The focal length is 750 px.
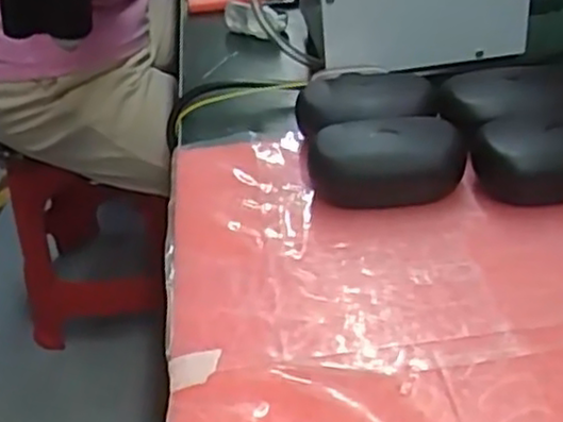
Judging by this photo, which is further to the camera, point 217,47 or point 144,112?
point 144,112

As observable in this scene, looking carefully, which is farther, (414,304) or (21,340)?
(21,340)

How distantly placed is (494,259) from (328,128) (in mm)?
122

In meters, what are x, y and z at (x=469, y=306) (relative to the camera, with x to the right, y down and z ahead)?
(0.088, 0.045, 0.351)

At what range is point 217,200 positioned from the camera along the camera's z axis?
442 millimetres

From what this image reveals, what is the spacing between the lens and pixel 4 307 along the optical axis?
1646mm

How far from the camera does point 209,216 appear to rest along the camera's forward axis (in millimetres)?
430

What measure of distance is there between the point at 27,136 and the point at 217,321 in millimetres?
800

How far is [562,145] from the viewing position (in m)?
0.39

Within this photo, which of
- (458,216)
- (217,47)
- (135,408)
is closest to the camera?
(458,216)

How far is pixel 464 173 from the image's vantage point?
417mm

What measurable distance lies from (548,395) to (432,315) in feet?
0.21

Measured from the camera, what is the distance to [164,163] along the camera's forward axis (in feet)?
3.45

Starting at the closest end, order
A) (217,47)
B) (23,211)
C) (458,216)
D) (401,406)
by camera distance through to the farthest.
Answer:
(401,406) < (458,216) < (217,47) < (23,211)

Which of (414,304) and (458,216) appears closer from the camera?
(414,304)

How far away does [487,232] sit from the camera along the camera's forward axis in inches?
15.57

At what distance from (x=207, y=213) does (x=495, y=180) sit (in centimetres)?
16.3

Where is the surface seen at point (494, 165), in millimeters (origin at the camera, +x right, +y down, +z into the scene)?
(117, -25, 410)

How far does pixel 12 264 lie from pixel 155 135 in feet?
2.45

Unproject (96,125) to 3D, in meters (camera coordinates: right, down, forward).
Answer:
(-0.253, -0.116, 1.027)

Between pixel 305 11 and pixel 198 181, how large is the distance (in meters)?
0.28

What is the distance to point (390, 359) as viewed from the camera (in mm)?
334

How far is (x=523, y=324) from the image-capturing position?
1.109 feet
